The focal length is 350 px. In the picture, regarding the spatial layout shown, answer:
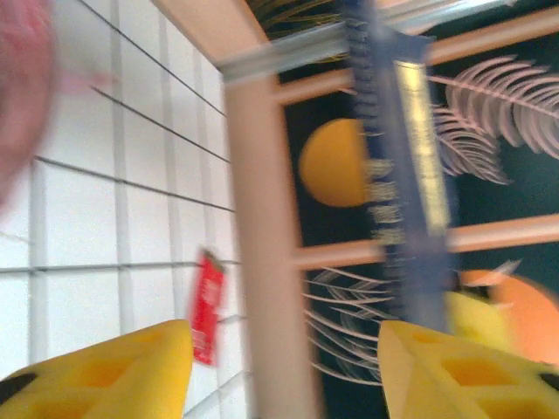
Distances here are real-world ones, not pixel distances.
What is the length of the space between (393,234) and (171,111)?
456 mm

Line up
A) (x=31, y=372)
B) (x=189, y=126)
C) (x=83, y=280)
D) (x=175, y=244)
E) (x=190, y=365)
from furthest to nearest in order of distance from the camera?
(x=189, y=126) > (x=175, y=244) > (x=83, y=280) > (x=190, y=365) > (x=31, y=372)

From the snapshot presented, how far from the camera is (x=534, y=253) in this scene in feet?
1.784

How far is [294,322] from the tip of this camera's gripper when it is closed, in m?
0.605

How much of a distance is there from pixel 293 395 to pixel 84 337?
1.489ft

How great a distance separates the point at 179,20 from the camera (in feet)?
1.987

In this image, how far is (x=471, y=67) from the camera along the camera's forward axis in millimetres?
620

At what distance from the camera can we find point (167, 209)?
481 millimetres

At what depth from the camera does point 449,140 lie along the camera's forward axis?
2.025ft

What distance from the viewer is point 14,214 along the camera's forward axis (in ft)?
0.928

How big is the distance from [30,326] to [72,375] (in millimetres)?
277

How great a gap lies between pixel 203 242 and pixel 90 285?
228mm

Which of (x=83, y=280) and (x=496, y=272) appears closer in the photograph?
(x=83, y=280)

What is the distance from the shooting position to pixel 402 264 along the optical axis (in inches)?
6.32

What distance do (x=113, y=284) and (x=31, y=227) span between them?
106 mm

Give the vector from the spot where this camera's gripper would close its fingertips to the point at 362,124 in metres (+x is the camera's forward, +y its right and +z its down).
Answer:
(0.070, 0.039, -0.076)

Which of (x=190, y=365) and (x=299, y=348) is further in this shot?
(x=299, y=348)

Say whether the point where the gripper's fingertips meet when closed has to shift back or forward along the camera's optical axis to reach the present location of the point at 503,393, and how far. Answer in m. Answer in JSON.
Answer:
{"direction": "back", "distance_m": 0.035}

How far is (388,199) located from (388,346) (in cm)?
8.9

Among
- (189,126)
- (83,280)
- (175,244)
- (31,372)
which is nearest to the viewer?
(31,372)

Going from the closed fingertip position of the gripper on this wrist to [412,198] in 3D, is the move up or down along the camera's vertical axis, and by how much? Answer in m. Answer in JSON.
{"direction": "up", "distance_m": 0.041}

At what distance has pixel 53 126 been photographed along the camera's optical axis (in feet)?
1.082

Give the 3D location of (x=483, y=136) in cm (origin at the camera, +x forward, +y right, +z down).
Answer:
(59.9, 35.9, -13.1)

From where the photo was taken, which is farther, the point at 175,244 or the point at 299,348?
the point at 299,348

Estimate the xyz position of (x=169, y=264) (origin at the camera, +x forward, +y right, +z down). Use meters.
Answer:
(0.469, -0.147, 0.073)

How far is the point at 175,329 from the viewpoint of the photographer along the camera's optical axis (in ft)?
0.273

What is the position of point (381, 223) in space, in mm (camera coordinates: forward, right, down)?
(166, 50, 6)
